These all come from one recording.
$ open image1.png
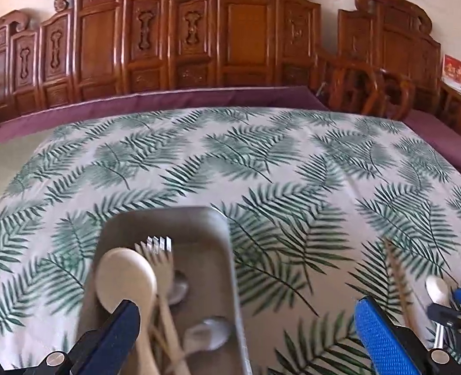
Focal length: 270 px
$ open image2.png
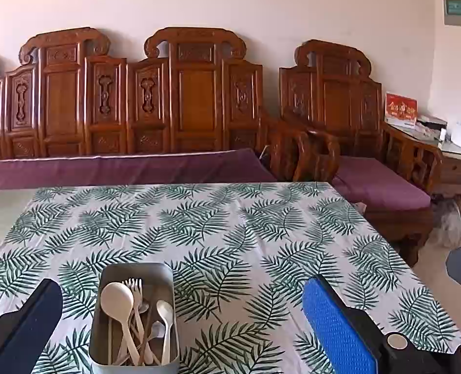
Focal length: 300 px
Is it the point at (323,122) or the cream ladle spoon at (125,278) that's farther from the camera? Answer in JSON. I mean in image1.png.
{"value": "point at (323,122)"}
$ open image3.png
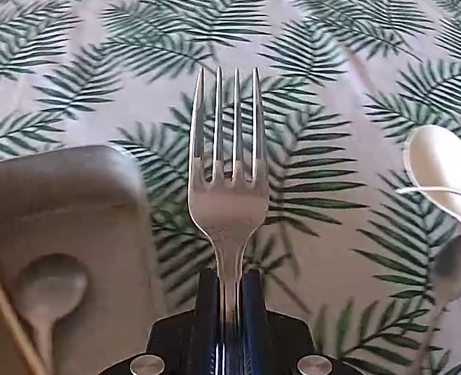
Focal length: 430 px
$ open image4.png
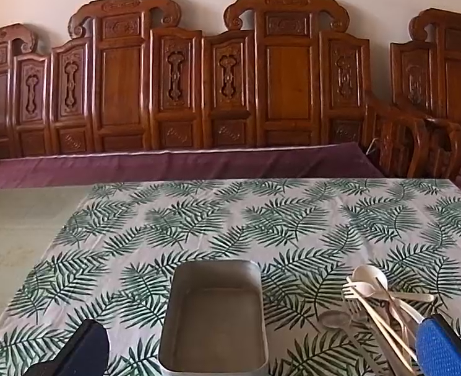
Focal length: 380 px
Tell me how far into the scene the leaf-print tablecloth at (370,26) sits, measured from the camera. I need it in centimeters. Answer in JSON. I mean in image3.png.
{"value_cm": 43}
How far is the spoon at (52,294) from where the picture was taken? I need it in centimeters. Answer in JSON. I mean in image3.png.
{"value_cm": 23}
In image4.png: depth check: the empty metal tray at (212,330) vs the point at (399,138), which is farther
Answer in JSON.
{"value": "point at (399,138)"}
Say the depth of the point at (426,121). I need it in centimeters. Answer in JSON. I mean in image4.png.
{"value_cm": 112}
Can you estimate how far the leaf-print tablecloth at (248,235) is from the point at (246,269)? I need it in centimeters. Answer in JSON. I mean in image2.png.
{"value_cm": 12}
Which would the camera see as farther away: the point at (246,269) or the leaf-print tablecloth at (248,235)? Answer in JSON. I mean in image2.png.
{"value": "leaf-print tablecloth at (248,235)"}
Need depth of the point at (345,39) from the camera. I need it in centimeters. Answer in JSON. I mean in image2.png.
{"value_cm": 156}
